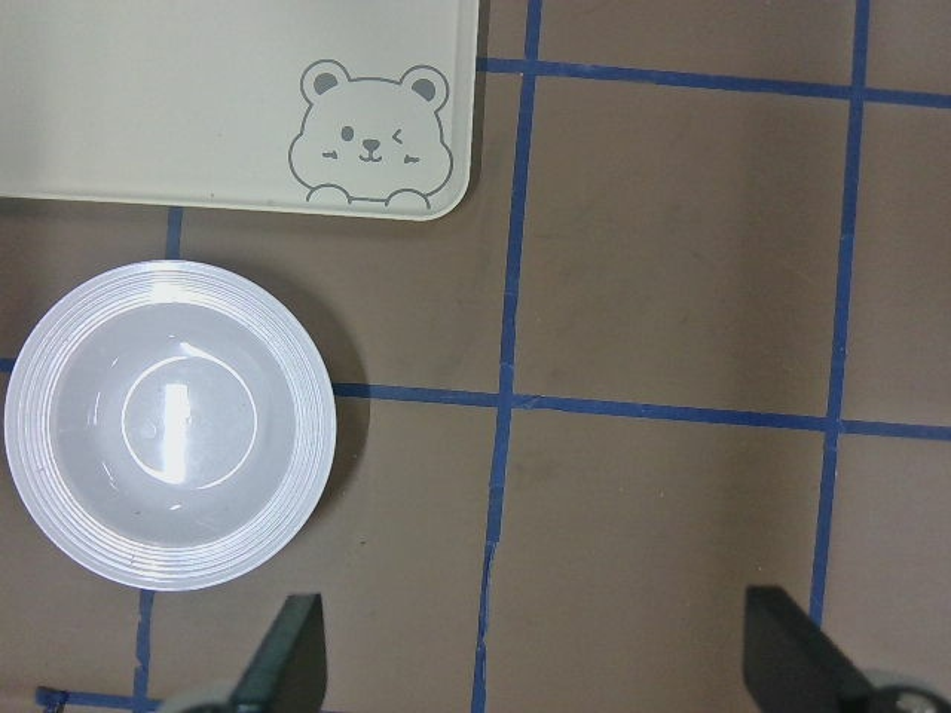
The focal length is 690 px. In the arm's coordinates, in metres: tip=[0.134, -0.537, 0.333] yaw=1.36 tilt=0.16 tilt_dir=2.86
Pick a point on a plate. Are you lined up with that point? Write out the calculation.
Plate: at (28, 432)
Where the gripper would land: (493, 459)
Offset right in the image ≈ -0.314 m
Offset up in the image ≈ 0.028 m
Image right, in the arm's axes = (cos(yaw), sin(yaw)) = (cos(1.36), sin(1.36)) = (0.209, 0.978)
Image up, in the arm's axes = (-sin(yaw), cos(yaw)) = (-0.978, 0.209)
Move = offset right × image right + offset up × image up = -0.314 × (0.209, 0.978) + 0.028 × (-0.978, 0.209) = (-0.093, -0.301) m
Target = tip + move = (0.134, -0.537) + (-0.093, -0.301) = (0.041, -0.838) m
Length of the move = √((-0.093)² + (-0.301)²) = 0.315 m
Lined up (within 0.02 m)? 0.315 ≥ 0.02, so no
